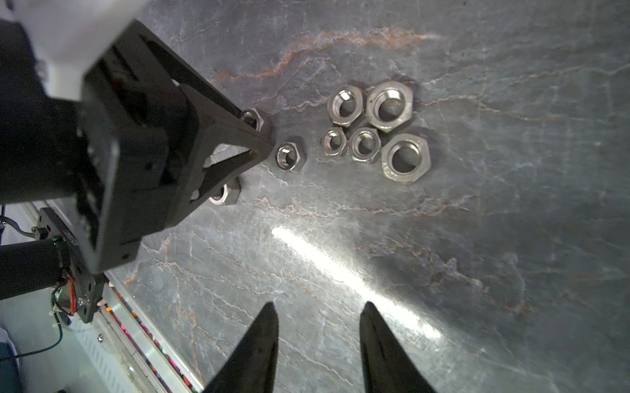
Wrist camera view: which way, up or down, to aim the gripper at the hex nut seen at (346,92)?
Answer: Up
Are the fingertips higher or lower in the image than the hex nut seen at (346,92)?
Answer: Lower
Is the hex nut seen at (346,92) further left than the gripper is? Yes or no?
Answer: No
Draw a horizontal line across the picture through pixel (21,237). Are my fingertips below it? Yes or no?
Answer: Yes
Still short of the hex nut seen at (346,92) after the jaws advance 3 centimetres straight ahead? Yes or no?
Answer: Yes
